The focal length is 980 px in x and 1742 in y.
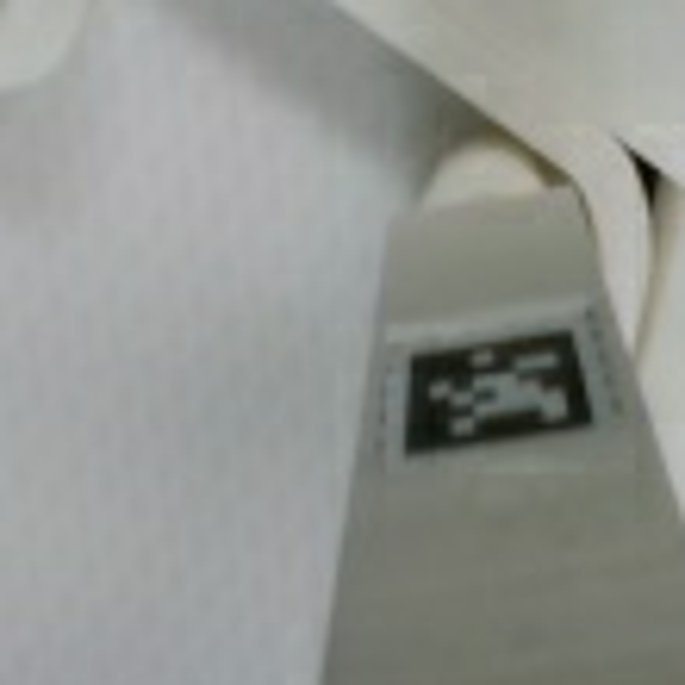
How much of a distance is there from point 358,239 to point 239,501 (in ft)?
0.13

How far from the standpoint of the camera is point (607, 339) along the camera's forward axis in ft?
0.37

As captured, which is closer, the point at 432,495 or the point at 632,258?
the point at 432,495

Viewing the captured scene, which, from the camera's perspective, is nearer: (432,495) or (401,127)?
(432,495)

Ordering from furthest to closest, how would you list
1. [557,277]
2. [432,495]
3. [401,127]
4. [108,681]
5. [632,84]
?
[108,681]
[401,127]
[632,84]
[557,277]
[432,495]

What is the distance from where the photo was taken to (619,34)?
165 mm

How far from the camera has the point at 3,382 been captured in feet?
0.71

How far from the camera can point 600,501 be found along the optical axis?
3.41 inches

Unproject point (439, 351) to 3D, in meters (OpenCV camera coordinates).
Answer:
(0.012, 0.001, 0.119)

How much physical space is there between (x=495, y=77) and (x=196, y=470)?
3.23 inches

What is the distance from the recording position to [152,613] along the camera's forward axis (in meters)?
0.22

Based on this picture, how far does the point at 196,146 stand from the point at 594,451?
0.13 m

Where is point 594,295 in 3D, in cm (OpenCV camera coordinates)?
(3.2, -0.3, 12.3)

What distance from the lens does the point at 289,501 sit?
0.21 m

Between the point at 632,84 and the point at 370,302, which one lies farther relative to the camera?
the point at 370,302

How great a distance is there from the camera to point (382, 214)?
200 mm

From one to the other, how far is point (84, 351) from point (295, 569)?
50 mm

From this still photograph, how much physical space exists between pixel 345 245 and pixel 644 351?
0.06 meters

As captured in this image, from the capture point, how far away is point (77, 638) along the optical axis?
0.22 m

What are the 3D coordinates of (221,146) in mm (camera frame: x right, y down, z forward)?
(-24, -22, 204)

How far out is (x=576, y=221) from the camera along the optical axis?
0.479 feet

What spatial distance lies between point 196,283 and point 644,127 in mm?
93

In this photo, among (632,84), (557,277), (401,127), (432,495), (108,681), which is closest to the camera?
(432,495)
